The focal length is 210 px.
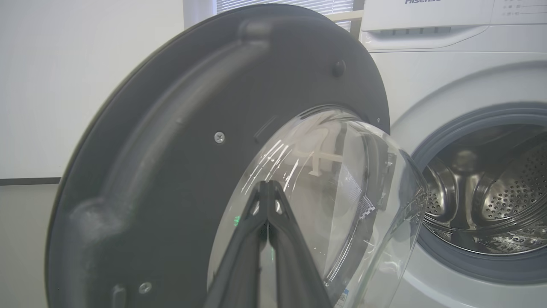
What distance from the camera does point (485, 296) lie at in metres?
0.38

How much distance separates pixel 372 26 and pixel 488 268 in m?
0.50

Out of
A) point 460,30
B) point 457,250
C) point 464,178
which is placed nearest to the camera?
point 460,30

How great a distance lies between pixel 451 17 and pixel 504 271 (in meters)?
0.46

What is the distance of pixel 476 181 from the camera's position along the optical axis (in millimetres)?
590

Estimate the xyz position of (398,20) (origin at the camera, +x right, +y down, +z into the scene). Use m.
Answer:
(0.220, -0.224, 0.360)

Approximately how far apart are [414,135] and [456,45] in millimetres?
156

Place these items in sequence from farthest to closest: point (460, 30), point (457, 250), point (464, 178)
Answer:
1. point (464, 178)
2. point (457, 250)
3. point (460, 30)

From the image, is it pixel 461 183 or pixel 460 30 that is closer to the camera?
pixel 460 30

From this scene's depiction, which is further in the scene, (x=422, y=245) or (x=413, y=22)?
(x=422, y=245)

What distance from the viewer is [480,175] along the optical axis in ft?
1.90

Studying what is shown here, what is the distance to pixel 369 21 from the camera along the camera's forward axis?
0.39m

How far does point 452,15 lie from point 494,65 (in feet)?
0.33

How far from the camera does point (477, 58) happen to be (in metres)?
0.31

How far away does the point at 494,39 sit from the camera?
29.7 centimetres

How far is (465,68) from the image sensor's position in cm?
32.2

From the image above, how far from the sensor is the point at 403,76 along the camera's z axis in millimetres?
368

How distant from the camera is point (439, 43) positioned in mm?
335

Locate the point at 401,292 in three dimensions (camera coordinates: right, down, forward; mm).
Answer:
(279, 309, 447)

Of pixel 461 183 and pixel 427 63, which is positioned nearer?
pixel 427 63

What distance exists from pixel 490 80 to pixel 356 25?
24.1cm

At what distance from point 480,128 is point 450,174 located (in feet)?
1.21

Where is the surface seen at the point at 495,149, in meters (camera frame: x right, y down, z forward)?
(0.598, 0.000, 0.542)
